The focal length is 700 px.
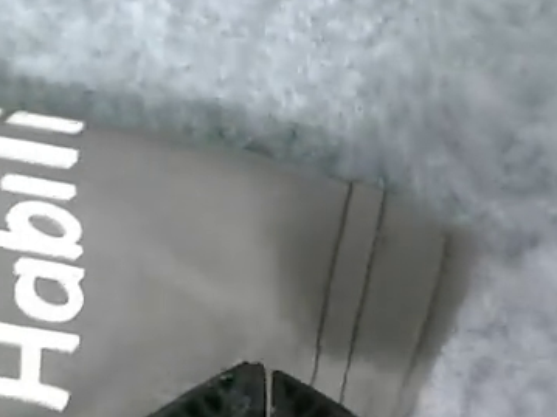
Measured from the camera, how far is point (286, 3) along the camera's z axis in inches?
5.05

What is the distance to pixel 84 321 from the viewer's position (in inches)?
5.60

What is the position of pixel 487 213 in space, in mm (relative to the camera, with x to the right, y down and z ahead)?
(42, 1, 138)

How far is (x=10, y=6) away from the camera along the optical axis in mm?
132

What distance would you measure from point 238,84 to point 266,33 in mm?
11

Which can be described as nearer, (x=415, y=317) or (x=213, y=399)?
(x=213, y=399)

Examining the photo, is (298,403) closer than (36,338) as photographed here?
Yes

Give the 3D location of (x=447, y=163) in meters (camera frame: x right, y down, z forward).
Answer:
(0.033, -0.009, 0.135)

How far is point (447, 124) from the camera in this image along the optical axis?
13.3 centimetres

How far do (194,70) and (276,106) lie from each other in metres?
0.016

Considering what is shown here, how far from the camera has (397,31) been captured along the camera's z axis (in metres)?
0.128

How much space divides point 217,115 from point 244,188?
0.015 meters

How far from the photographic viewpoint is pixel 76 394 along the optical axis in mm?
147

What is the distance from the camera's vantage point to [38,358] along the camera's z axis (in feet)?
0.476

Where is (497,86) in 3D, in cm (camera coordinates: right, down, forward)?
(4.0, -2.3, 13.0)

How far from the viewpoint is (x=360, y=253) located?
135 mm

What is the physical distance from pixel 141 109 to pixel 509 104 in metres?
0.069

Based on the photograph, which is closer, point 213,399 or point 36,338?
point 213,399

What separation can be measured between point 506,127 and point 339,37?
36 mm

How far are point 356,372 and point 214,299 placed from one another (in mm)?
33

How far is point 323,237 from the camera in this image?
0.134 meters
